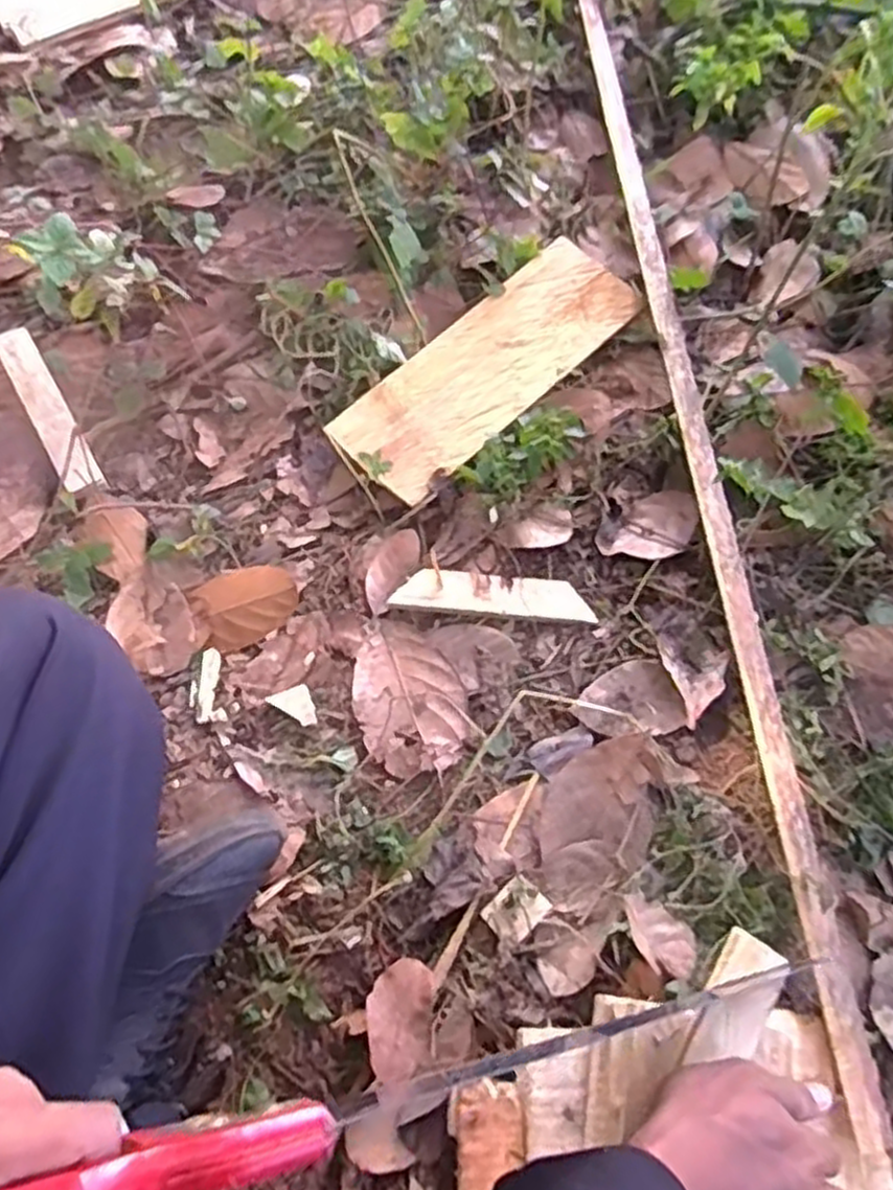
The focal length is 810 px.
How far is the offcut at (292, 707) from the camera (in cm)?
61.8
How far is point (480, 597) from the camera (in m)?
0.65
